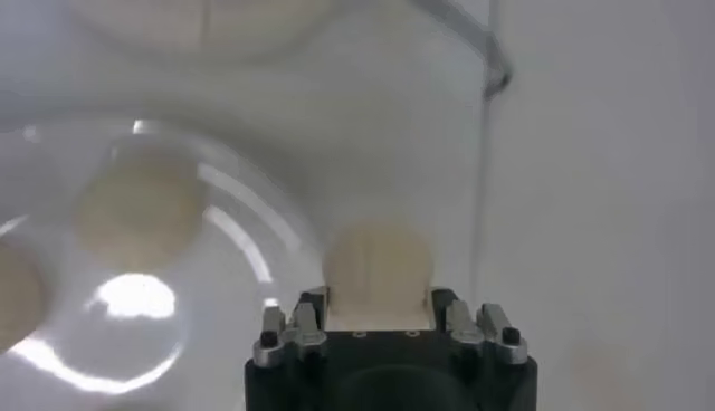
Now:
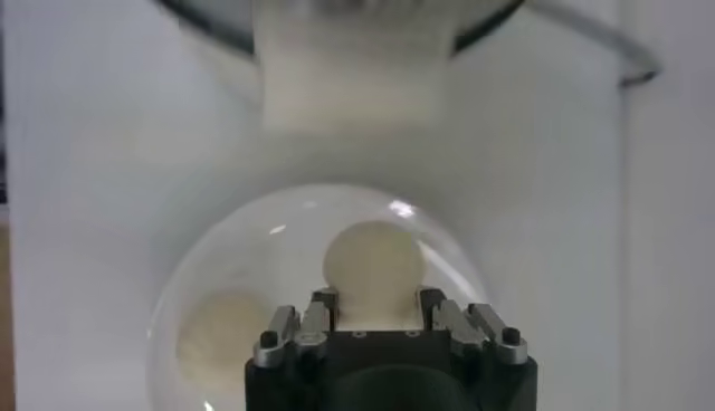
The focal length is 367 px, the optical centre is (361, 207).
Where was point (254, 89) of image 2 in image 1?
out of view
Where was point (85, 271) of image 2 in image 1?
out of view
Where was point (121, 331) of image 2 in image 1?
out of view
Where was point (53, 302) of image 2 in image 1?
out of view
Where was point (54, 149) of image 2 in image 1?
out of view
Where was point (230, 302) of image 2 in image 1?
out of view
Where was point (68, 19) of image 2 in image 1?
out of view
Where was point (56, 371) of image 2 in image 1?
out of view
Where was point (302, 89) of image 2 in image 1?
out of view
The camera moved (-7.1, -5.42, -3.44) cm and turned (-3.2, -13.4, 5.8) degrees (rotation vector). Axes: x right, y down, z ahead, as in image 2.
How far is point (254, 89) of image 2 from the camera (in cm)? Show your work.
Same point in image 1: out of view, so can't triangulate
Depth ≈ 32.0 cm
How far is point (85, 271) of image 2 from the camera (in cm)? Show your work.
Same point in image 1: out of view, so can't triangulate
Depth ≈ 31.2 cm
